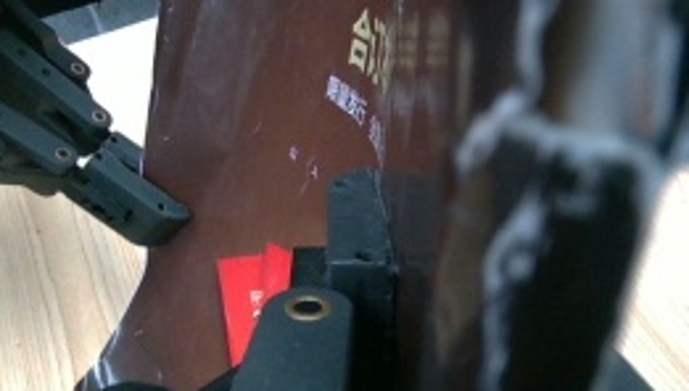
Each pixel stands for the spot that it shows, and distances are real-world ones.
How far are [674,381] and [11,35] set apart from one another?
0.934ft

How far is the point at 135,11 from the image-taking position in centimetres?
152.5

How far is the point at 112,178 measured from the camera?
195mm

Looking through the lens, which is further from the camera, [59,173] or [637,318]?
[637,318]

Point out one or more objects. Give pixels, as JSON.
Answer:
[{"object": "magazine", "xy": [267, 101]}]

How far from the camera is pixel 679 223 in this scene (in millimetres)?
282

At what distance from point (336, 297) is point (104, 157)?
0.15 meters

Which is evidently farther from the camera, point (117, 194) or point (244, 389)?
point (117, 194)

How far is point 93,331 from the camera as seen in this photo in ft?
0.85

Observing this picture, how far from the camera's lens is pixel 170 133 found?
20.2 centimetres

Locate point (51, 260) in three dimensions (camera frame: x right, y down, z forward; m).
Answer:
(-0.147, 0.032, 0.285)

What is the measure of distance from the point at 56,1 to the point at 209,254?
1398mm

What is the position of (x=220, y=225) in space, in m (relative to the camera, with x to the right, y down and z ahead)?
(-0.043, 0.010, 0.198)

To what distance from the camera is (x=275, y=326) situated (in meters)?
0.07

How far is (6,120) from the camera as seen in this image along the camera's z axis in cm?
17.8

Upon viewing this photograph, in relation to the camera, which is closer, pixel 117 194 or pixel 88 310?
pixel 117 194

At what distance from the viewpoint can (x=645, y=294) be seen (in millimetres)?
259

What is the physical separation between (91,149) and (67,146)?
0.02m
